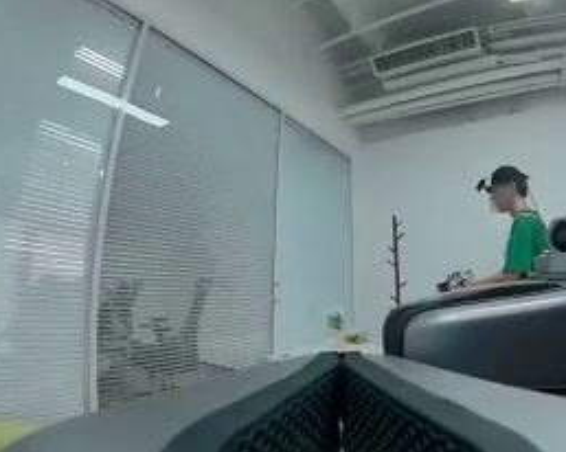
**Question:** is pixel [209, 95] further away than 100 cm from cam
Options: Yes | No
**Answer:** Yes

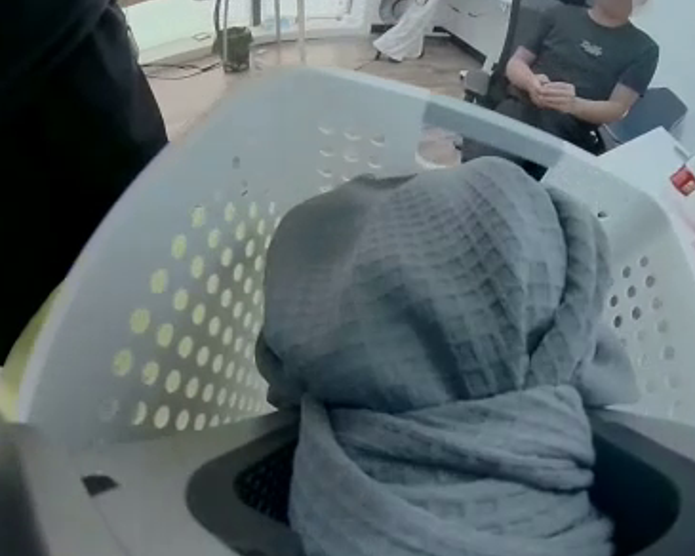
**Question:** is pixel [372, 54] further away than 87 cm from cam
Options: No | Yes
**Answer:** Yes

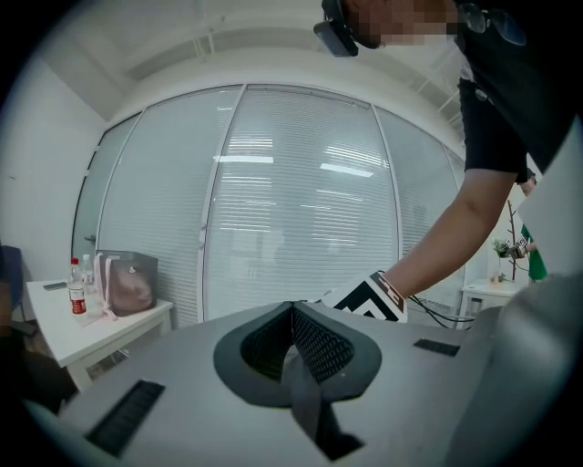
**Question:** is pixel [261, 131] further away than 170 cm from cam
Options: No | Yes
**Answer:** No

